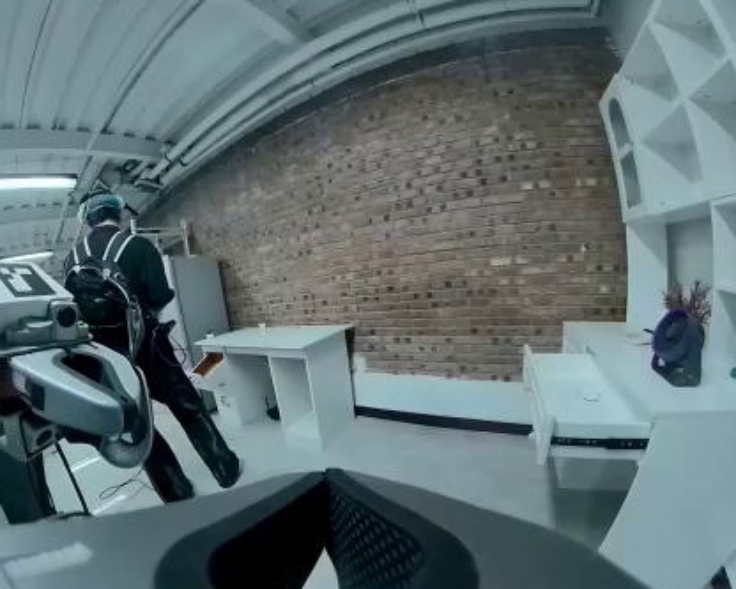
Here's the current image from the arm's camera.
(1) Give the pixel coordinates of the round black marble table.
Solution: Not found.
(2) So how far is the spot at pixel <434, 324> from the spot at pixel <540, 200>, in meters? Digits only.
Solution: 0.98
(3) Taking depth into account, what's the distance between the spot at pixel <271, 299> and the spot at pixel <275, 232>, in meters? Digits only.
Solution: 0.60
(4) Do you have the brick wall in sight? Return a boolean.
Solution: True
